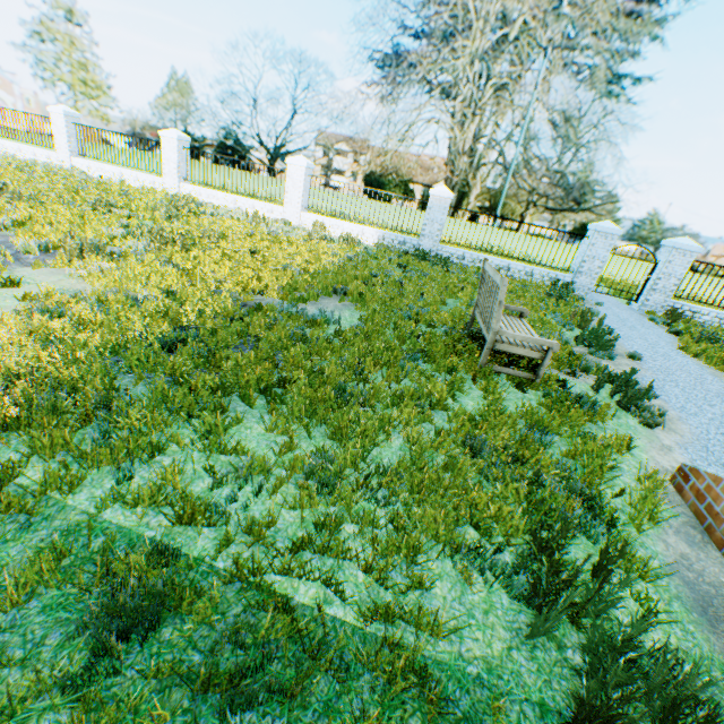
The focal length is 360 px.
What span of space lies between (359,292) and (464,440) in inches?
181

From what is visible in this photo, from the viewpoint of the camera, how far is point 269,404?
366 cm

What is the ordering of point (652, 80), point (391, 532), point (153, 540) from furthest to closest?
point (652, 80) → point (391, 532) → point (153, 540)

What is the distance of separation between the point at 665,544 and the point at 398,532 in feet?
7.61

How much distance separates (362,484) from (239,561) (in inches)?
42.3

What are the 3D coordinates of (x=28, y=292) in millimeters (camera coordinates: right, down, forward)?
(-4206, -878, 4570)

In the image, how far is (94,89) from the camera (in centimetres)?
4541

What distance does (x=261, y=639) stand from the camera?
1.86 metres

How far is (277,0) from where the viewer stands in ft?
153

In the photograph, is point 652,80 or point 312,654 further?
point 652,80

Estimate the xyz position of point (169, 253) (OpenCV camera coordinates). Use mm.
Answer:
(-3954, -2215, 7422)

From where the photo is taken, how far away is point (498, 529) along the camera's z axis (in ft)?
8.89

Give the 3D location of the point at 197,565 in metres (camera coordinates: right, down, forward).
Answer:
(-0.96, 1.18, 2.11)

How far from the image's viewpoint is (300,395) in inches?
149

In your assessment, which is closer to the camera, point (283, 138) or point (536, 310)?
point (536, 310)

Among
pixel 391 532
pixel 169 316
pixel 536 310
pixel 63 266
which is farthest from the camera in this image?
pixel 536 310

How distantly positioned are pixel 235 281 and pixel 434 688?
6.31 meters

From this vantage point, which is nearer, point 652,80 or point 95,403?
point 95,403

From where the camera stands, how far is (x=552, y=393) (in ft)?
16.0

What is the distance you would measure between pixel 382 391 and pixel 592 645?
267cm

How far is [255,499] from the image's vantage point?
8.57 ft

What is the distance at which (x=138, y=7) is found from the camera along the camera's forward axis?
4344 centimetres

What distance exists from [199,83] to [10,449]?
209 feet
